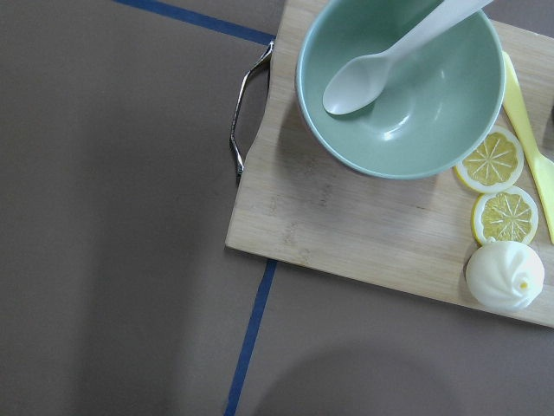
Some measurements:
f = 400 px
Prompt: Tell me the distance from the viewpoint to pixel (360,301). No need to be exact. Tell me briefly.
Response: It's roughly 14in from the lens.

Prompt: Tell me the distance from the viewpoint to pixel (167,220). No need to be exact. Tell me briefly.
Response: It's roughly 13in from the lens.

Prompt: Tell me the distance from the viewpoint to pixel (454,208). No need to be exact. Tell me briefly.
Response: It's roughly 14in from the lens.

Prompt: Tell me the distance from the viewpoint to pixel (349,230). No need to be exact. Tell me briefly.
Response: It's roughly 13in from the lens.

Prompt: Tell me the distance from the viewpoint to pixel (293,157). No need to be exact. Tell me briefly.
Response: It's roughly 13in from the lens.

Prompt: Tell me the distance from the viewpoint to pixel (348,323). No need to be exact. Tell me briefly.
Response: It's roughly 14in from the lens.

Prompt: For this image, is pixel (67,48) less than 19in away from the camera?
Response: Yes

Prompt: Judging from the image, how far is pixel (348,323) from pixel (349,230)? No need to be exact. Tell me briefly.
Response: About 3in apart.

